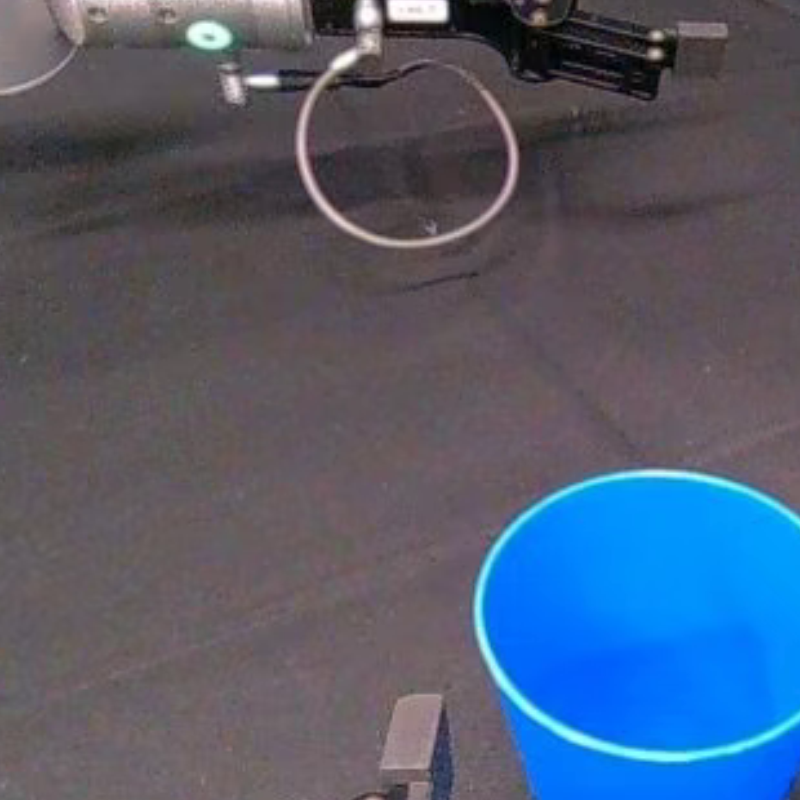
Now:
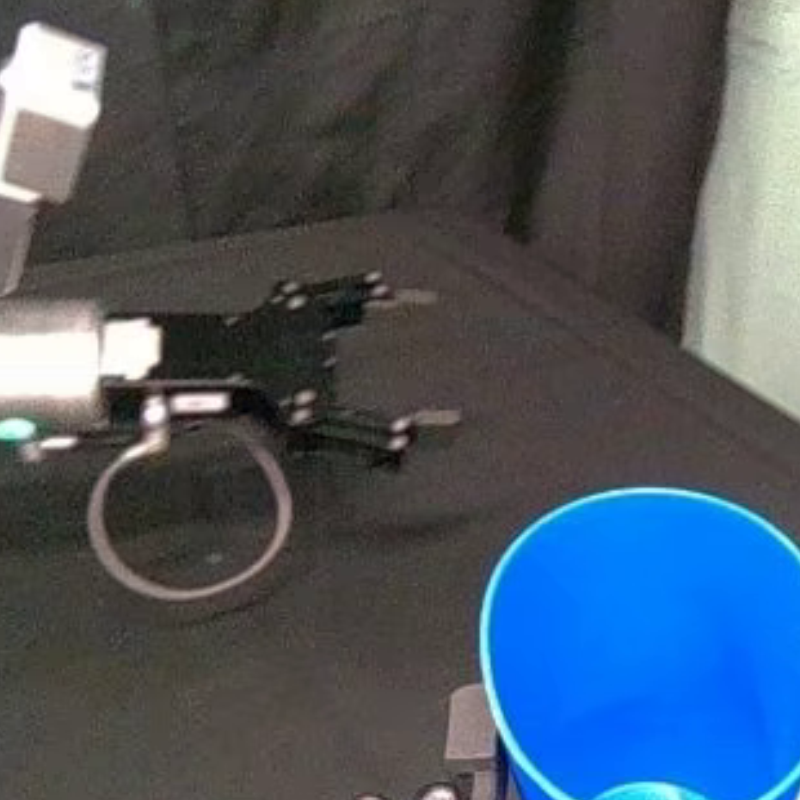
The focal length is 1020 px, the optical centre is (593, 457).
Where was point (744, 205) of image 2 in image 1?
out of view
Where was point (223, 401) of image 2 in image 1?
[445, 9]
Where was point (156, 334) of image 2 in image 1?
out of view
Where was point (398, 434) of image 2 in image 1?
[655, 45]
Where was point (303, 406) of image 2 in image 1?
[541, 6]
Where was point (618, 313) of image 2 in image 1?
out of view
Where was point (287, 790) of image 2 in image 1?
[516, 452]
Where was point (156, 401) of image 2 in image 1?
[368, 1]
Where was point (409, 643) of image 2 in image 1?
[655, 317]
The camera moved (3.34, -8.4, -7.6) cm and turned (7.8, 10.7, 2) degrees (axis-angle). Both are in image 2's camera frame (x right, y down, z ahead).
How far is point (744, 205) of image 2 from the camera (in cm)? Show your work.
Same point in image 1: out of view, so can't triangulate
Estimated depth ≈ 103.2 cm
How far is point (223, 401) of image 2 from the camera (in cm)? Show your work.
Same point in image 1: (445, 9)
Lens distortion: small
With the camera's turn undone = (445, 9) rotated by (-7.8, -10.7, -2) degrees = (242, 159)
Disparity in y = 159 - 401 = -242 px
Pixels from centre = 159 - 457 = -298 px
Depth = (focal length * move down - pixels from centre * move ahead) / disparity = (1020 * (-8.4) - (-298) * (-7.6)) / (-242) = (-8568 - 2264.8) / (-242) = -10832.8 / (-242) = 44.8 cm
